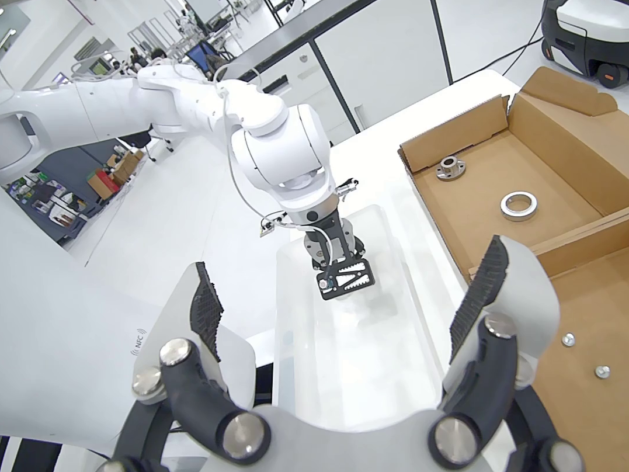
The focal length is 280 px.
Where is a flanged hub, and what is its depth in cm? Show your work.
Location: (449, 169)
Opposite edges: (436, 168), (465, 168)
Size in the image = 465 − 436 = 29 px
Actual size ≈ 5.5 cm
Distance from the camera = focal length × actual size ÷ size in the image = 280 × 5.5 ÷ 29 = 53.1 cm
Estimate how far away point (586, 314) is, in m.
0.314
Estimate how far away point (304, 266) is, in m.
0.579
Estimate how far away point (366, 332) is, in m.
0.431
